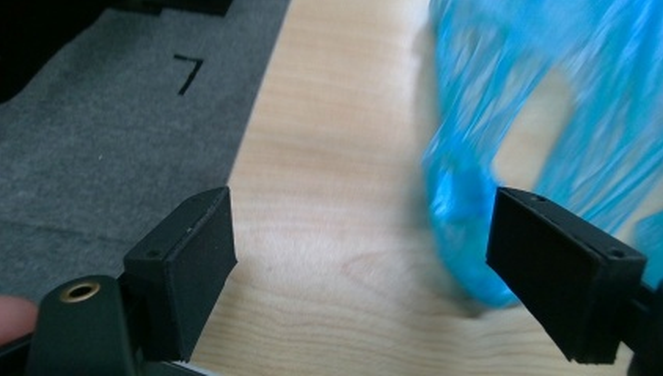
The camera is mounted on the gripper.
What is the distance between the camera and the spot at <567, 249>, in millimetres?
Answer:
Roughly 71 mm.
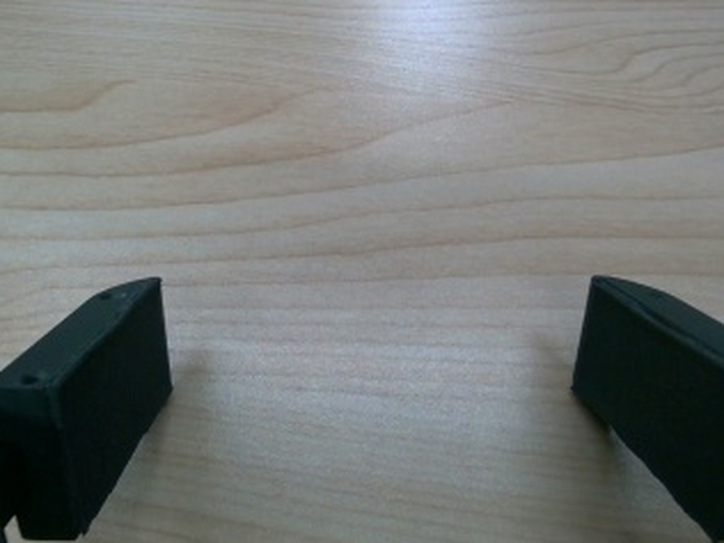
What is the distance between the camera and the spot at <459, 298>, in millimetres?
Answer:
Roughly 112 mm.
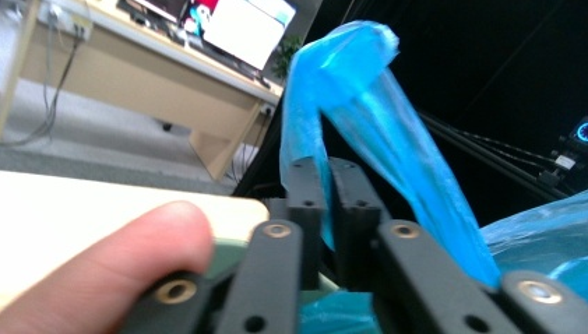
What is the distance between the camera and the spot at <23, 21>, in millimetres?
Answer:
Roughly 1241 mm.
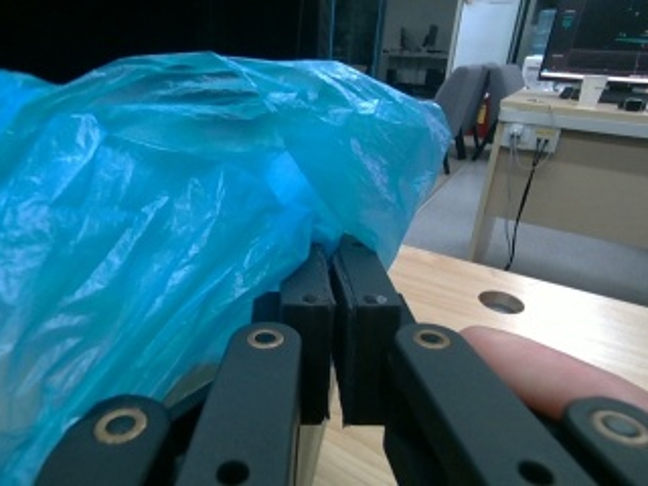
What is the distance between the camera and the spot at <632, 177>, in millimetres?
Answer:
Roughly 1490 mm.
